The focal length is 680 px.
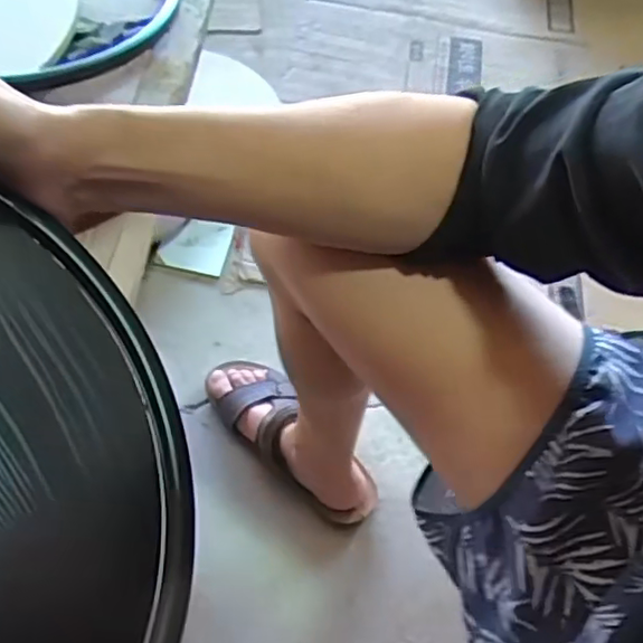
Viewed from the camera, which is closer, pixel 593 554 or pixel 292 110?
pixel 292 110

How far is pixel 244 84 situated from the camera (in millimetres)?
1321

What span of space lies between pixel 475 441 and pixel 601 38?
4.458ft

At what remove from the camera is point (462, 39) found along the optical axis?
1464 millimetres

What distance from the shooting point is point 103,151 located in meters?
0.356

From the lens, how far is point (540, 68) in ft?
4.816

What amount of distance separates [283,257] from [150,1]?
1.738ft

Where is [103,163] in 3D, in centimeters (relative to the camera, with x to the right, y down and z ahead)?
(-11.6, -8.4, 35.8)

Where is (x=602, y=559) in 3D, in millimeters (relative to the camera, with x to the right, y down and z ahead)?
(176, 150, 438)

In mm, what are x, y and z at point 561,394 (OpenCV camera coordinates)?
(146, 44, 426)

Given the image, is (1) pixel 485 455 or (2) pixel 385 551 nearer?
(1) pixel 485 455

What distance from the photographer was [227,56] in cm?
134.1

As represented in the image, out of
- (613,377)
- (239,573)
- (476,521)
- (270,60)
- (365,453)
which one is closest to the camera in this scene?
(613,377)

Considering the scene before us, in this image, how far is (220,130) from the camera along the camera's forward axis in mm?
364

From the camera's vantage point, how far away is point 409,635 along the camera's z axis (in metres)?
0.832

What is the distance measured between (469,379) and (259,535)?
0.518 meters

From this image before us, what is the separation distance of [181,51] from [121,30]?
71 mm

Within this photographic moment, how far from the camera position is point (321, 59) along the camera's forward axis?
54.67 inches

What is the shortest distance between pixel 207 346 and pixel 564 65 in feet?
3.346

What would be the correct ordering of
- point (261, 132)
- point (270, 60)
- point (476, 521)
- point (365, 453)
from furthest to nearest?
point (270, 60) → point (365, 453) → point (476, 521) → point (261, 132)

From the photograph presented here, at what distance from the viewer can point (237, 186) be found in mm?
377

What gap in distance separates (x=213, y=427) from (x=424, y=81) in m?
0.887

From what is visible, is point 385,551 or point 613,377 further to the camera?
point 385,551
